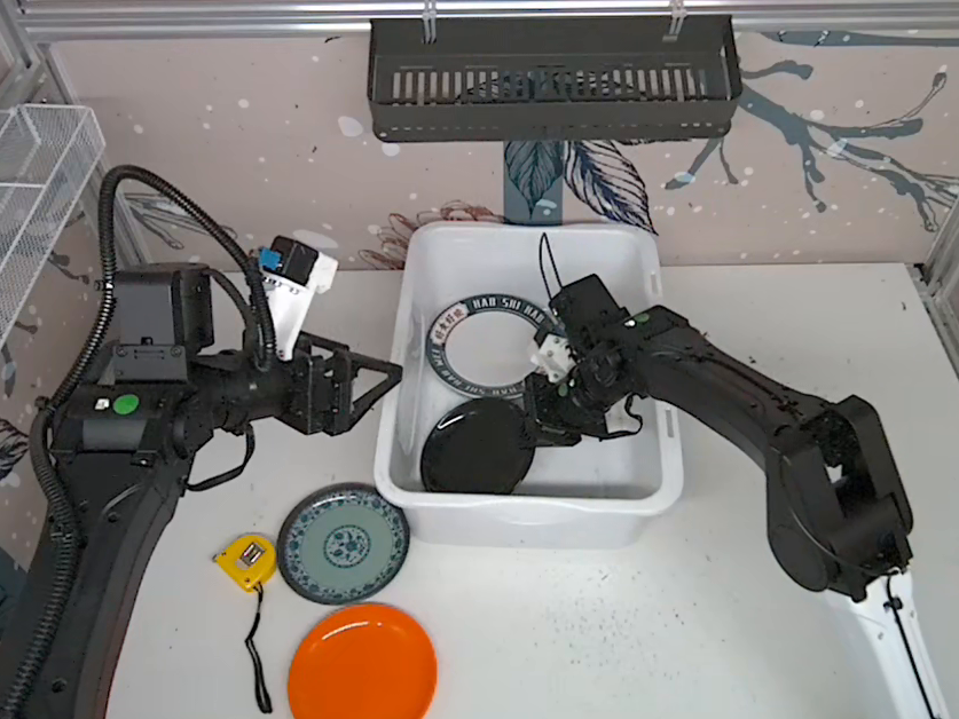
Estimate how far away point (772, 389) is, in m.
0.673
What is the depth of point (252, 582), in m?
0.918
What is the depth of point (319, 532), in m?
0.972
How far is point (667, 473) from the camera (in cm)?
85.2
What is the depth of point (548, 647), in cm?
88.7
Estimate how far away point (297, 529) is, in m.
0.971
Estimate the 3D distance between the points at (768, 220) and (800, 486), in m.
0.699
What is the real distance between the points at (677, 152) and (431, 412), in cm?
48.3
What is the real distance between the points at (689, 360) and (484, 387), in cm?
38.7
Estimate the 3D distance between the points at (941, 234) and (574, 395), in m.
0.690
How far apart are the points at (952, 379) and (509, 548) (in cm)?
64.7
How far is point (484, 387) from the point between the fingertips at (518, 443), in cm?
10.2
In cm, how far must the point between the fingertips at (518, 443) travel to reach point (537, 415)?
11.3
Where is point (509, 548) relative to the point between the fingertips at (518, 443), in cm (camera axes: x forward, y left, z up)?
-5.5, 1.2, -11.3
